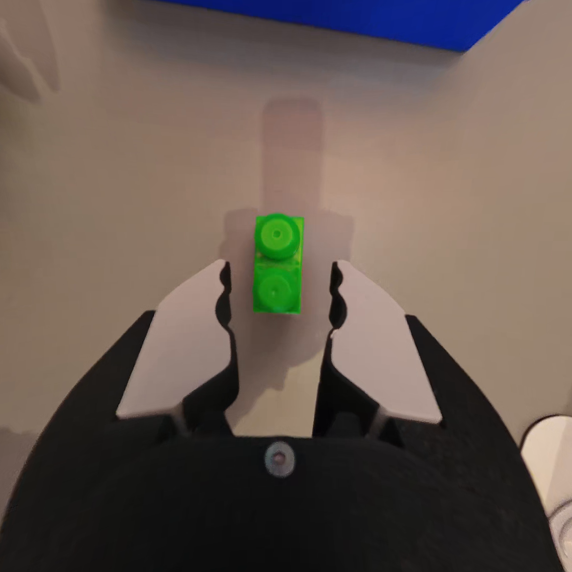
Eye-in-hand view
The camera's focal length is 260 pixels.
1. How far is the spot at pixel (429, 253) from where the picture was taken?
22.3 centimeters
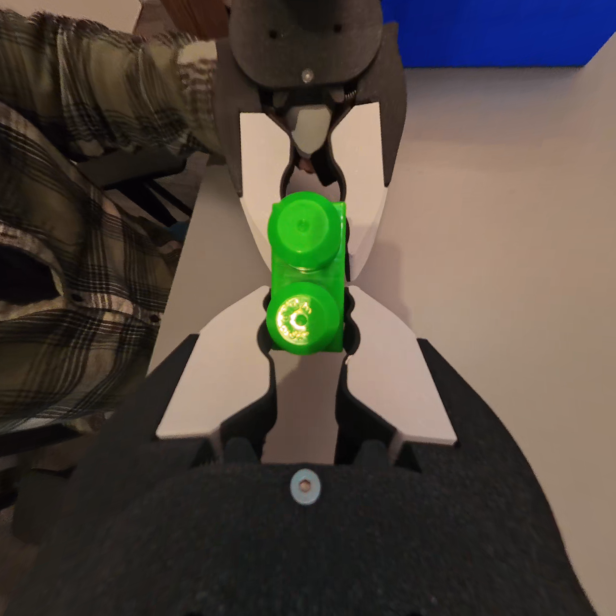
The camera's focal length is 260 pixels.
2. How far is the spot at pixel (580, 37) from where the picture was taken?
23.0 centimeters
